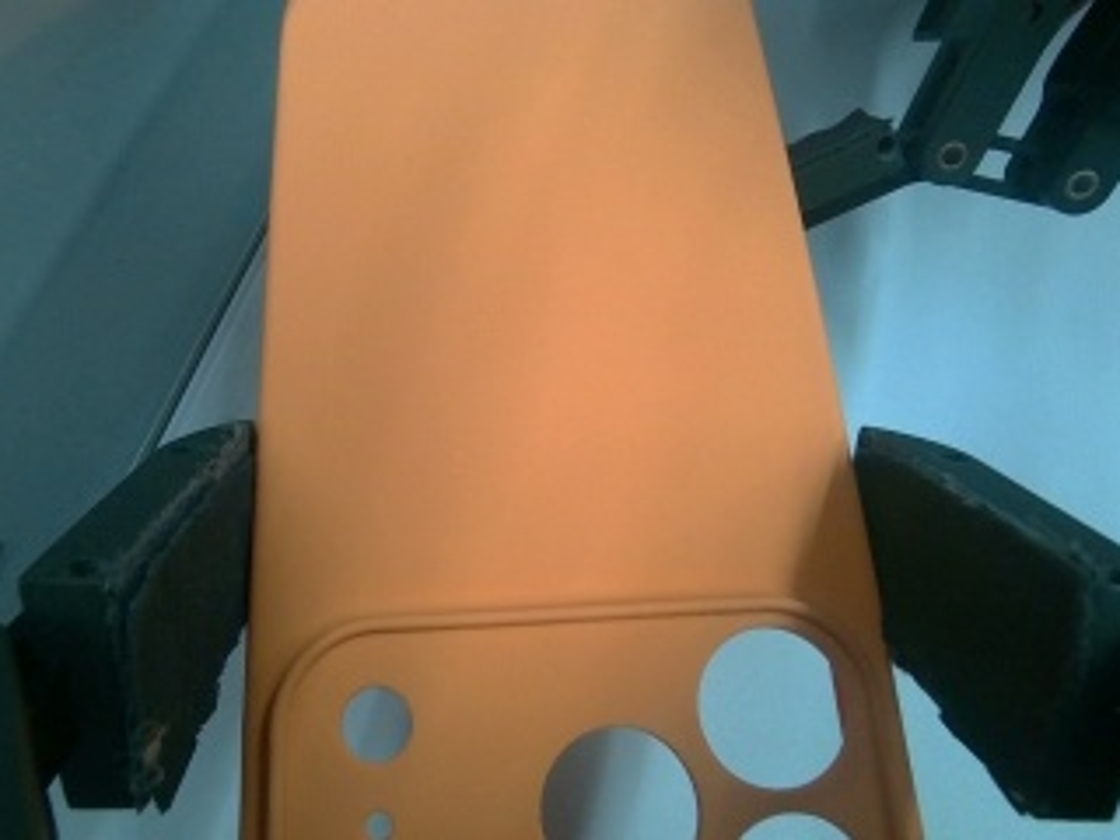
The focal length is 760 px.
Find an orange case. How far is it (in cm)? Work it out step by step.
Position in the image: (561, 491)
Edges: (260, 420), (841, 420)
Size in pixels = 841 - 260 = 581 px
Physical size ≈ 6.5 cm
Distance from the camera = focal length × physical size / size in pixels = 760 × 6.5 / 581 = 8.5 cm
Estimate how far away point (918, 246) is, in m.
0.184
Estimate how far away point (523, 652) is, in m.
0.076
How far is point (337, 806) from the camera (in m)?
0.071
